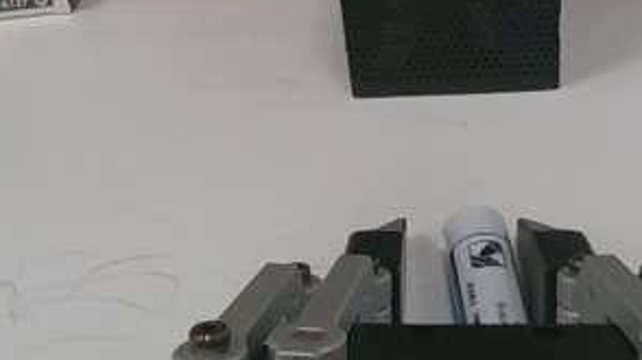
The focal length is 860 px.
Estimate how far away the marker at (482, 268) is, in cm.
20.4
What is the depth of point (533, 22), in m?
0.281
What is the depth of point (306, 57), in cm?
32.5
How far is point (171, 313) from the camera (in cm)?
21.8
